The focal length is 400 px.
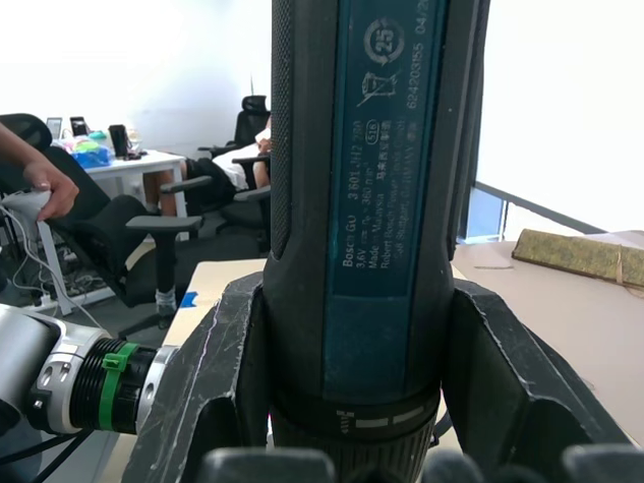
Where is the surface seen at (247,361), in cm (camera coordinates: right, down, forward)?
(-1.1, 1.8, 6.1)

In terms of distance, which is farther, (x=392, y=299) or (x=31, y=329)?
(x=31, y=329)

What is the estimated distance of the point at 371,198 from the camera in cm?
6.2

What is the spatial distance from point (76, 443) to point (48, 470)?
0.027 metres

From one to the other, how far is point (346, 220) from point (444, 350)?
35mm

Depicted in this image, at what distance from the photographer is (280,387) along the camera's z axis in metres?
0.077

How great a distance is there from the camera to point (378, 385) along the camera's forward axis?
0.072 metres

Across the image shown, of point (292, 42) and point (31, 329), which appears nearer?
point (292, 42)

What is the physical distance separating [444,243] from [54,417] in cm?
27.6

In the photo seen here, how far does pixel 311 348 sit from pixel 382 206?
28 millimetres

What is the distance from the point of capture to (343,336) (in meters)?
0.069

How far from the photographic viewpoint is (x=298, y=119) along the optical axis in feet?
0.200

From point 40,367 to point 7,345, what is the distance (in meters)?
0.023

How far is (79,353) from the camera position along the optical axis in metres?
0.247

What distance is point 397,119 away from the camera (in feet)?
0.195

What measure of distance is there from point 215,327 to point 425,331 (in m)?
0.037

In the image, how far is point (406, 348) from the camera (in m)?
0.070

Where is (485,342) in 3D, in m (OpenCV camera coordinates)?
(0.027, 0.016, 0.065)

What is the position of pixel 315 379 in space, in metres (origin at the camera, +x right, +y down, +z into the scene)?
(-0.001, 0.025, 0.072)

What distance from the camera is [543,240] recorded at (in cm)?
59.8
